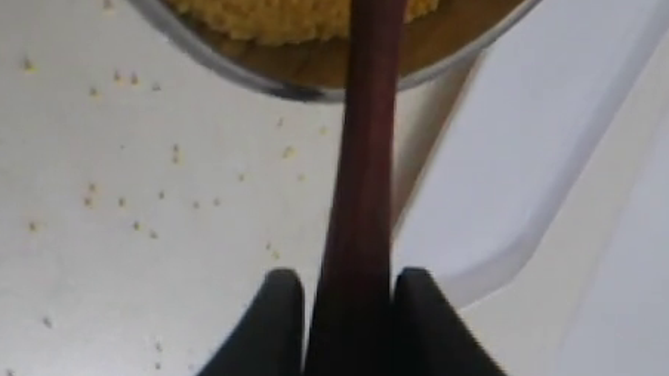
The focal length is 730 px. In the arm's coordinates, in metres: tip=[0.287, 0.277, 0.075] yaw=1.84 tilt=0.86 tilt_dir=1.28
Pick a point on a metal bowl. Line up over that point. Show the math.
Metal bowl: at (302, 71)
Spot straight below the gripper: (79, 75)
Offset right in the picture ≈ 0.012 m
Offset up in the picture ≈ 0.032 m
Picture right, in the arm's axes = (cos(yaw), sin(yaw)) = (cos(1.84), sin(1.84)) = (-0.266, 0.964)
Picture up, in the arm's axes = (-sin(yaw), cos(yaw)) = (-0.964, -0.266)
Move = offset right × picture right + offset up × picture up = 0.012 × (-0.266, 0.964) + 0.032 × (-0.964, -0.266) = (-0.034, 0.003) m
Goal = tip + move = (0.287, 0.277) + (-0.034, 0.003) = (0.253, 0.280) m
Distance to move = √((-0.034)² + 0.003²) = 0.034 m
Lined up before moving (within 0.02 m)? 0.034 ≥ 0.02, so no
